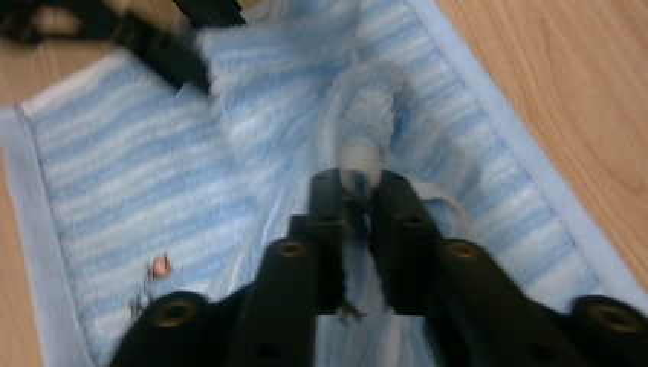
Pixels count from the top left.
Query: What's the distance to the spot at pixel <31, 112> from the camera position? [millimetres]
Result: about 160 mm
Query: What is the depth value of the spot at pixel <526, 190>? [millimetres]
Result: about 159 mm
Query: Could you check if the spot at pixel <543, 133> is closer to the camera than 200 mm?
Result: yes
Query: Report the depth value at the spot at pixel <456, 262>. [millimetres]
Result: about 70 mm
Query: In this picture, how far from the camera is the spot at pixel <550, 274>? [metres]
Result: about 0.154 m
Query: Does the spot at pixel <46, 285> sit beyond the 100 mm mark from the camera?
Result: yes
